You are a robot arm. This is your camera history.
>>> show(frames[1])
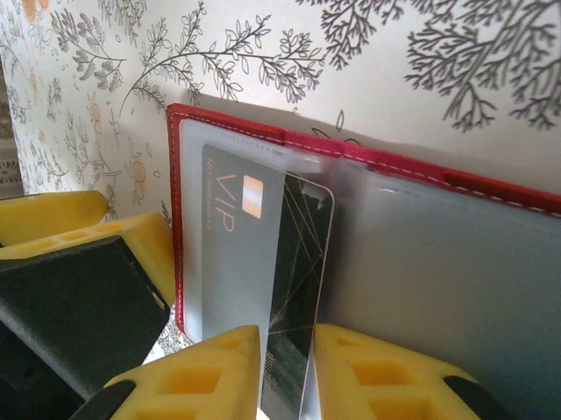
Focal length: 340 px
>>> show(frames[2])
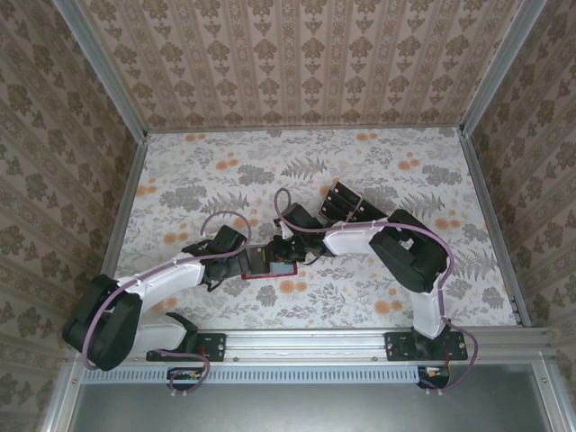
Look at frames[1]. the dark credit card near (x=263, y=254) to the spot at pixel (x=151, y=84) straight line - 94 millimeters
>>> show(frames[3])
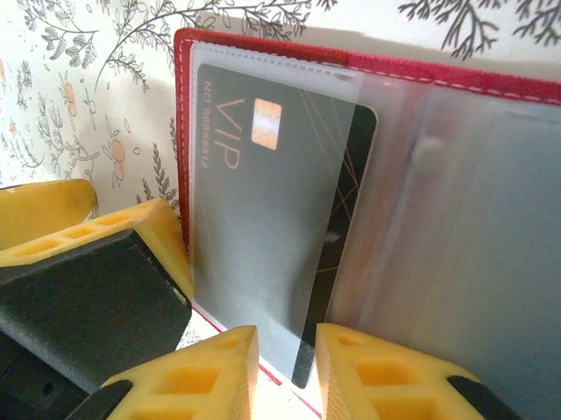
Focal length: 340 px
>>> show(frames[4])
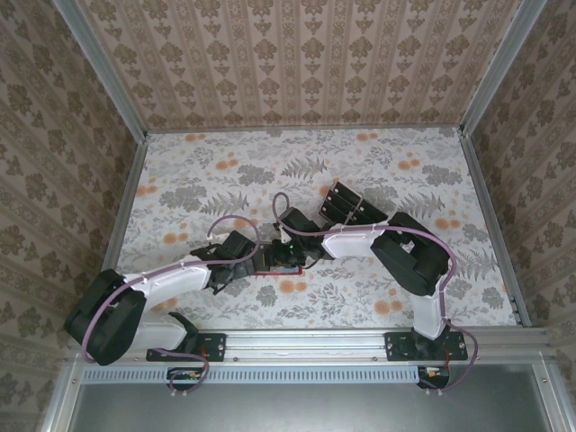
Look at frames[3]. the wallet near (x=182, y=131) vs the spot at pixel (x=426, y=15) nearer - the spot at pixel (x=426, y=15)
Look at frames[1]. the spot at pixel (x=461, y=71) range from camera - 64 millimeters
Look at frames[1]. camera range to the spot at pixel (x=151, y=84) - 146 millimeters
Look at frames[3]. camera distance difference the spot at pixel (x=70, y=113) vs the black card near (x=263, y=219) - 96 millimeters
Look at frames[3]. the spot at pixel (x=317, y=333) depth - 88 millimeters
